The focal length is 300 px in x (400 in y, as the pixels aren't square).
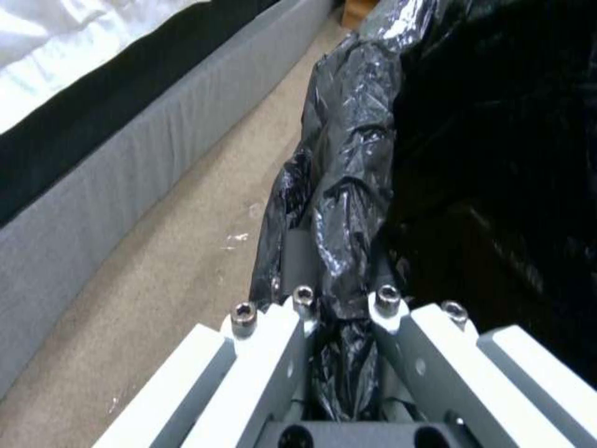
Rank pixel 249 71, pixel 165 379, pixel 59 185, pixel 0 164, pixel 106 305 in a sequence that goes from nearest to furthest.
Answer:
pixel 165 379
pixel 0 164
pixel 59 185
pixel 106 305
pixel 249 71

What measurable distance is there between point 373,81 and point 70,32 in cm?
36.2

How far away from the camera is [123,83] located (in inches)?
17.96

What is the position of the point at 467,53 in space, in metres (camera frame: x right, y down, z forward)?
(0.095, -0.072, 0.169)

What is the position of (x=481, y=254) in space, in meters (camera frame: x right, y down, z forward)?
(0.141, 0.018, 0.232)

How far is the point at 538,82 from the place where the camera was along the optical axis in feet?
0.573

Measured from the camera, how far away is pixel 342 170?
11.1cm

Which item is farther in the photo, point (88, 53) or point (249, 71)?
point (249, 71)

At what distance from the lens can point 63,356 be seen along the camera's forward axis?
0.463 m

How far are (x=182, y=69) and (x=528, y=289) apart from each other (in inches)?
23.43

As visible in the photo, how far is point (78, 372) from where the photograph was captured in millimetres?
457

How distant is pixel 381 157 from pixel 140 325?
0.522 meters

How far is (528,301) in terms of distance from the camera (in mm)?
218

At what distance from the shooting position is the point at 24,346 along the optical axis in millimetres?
427

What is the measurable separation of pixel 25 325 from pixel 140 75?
320 millimetres

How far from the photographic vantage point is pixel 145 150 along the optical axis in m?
0.552

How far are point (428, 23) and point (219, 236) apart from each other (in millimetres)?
558

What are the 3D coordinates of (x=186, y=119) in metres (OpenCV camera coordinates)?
(-0.233, -0.163, 0.633)

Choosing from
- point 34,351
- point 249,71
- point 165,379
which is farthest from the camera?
point 249,71

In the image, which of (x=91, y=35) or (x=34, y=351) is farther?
(x=34, y=351)

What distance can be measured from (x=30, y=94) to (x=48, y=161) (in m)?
0.099

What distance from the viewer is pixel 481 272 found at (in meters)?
0.233

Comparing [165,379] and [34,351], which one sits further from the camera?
[34,351]
